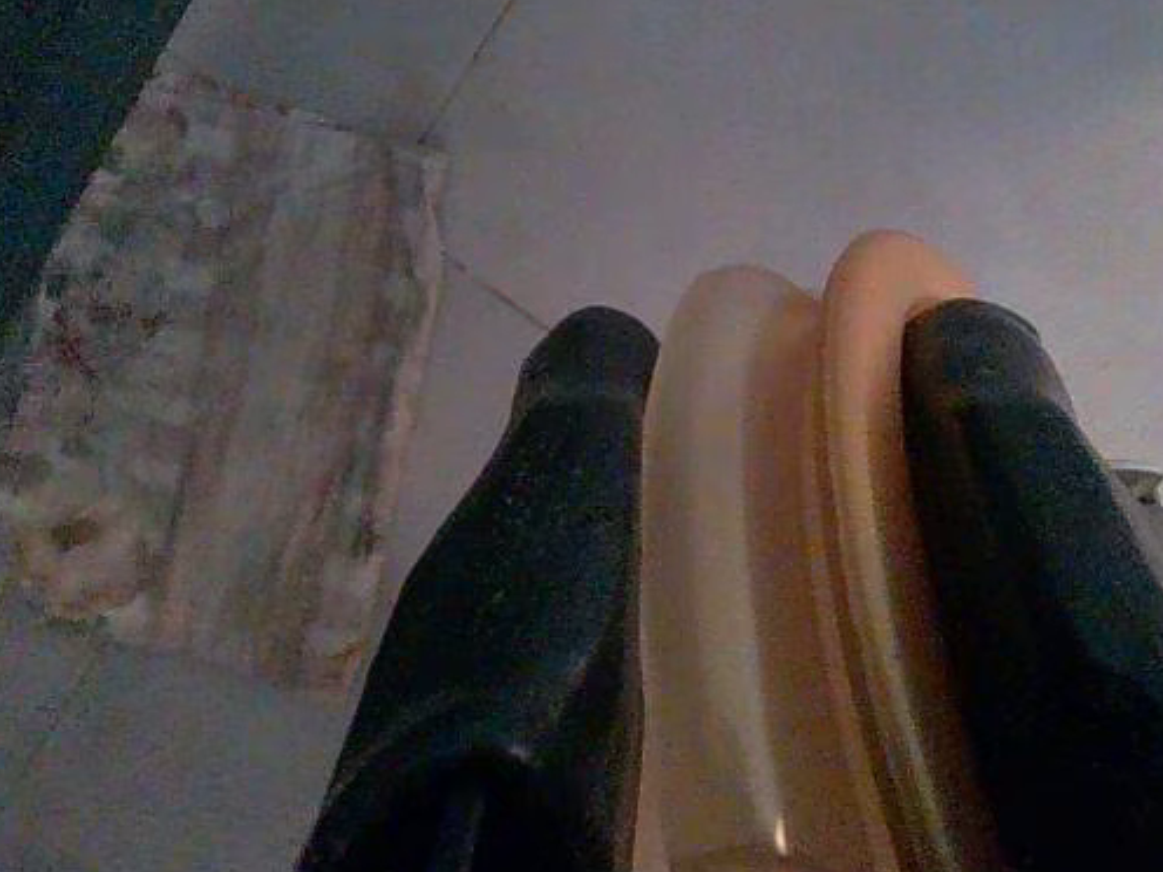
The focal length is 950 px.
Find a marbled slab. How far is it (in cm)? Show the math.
Position in the image: (205, 390)
Opposite edges: (148, 642), (294, 116)
Size in the image = sqrt((294 - 148)^2 + (642 - 116)^2) = 546 px
Actual size ≈ 41.2 cm
Depth = focal length * actual size / size in the image = 950 * 41.2 / 546 = 71.7 cm
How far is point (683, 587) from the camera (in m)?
0.068
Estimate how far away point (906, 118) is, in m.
0.641
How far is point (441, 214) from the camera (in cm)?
67.2
